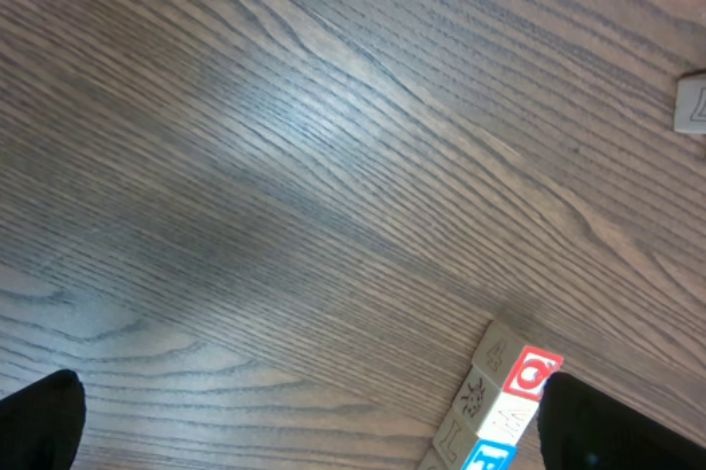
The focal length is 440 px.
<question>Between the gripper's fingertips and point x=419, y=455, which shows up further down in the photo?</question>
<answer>Point x=419, y=455</answer>
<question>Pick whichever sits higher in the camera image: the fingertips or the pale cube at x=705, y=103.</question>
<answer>The pale cube at x=705, y=103</answer>
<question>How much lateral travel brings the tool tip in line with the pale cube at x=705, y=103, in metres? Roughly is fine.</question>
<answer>Right: 0.21 metres</answer>
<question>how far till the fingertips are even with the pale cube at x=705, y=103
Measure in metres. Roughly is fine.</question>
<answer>0.17 metres</answer>
